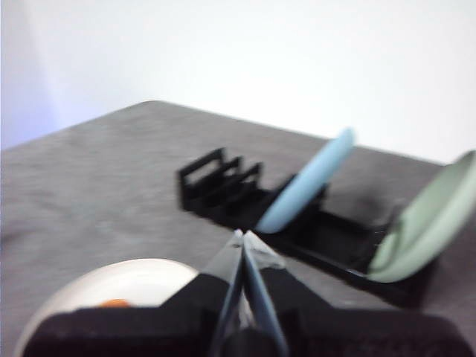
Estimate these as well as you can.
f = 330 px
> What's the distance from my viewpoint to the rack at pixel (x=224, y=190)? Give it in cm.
~53.2cm
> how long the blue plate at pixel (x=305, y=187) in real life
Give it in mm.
~186mm
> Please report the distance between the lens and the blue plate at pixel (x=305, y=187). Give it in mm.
~406mm
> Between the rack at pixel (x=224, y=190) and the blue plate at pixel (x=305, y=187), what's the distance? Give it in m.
~0.164m
